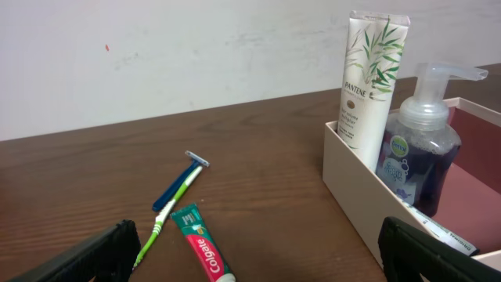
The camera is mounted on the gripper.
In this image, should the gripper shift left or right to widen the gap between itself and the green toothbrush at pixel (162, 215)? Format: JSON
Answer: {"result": "right"}
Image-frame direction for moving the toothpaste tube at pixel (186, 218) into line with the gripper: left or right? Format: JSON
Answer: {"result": "right"}
